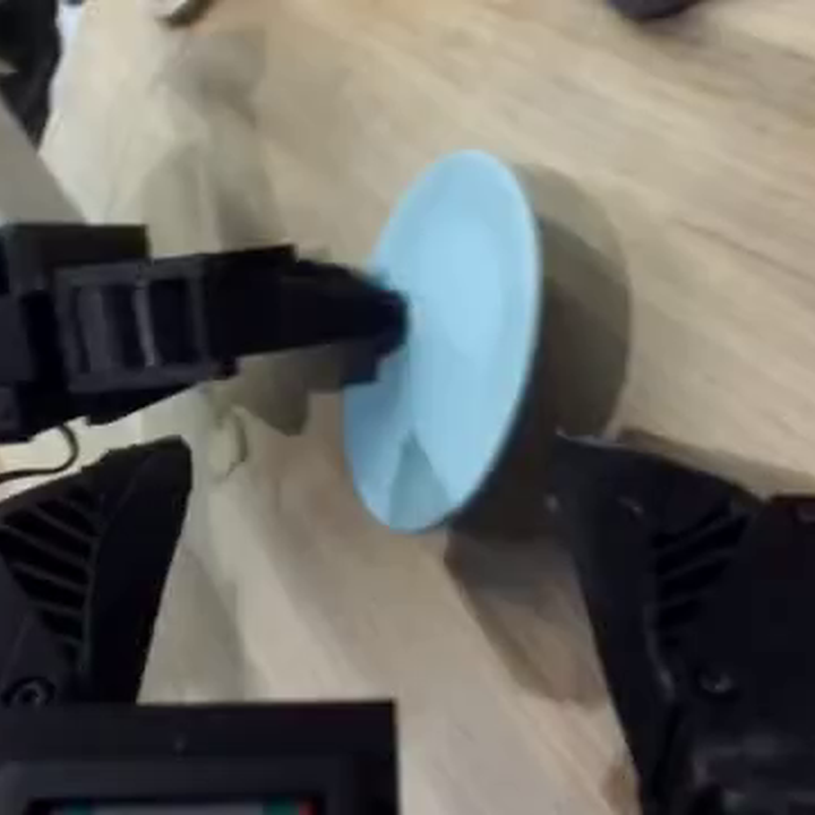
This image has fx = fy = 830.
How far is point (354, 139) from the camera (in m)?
0.319
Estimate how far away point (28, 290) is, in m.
0.247
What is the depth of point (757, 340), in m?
0.197
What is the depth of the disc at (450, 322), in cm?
23.5
